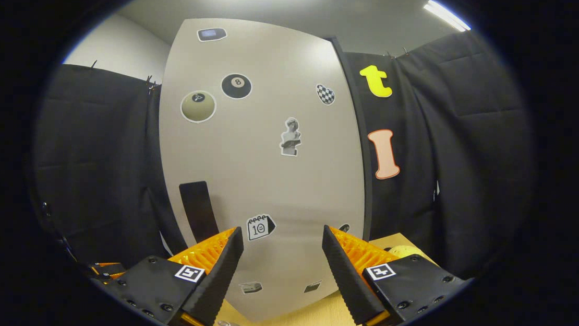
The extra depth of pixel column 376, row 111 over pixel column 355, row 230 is 20.0 inches.
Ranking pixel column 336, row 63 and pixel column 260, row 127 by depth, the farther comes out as pixel column 336, row 63.
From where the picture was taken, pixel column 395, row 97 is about 33.0 inches away.
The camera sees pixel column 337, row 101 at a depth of 12.0 inches.
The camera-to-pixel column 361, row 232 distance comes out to 13.6 inches.
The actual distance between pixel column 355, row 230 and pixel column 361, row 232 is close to 1.2 inches.
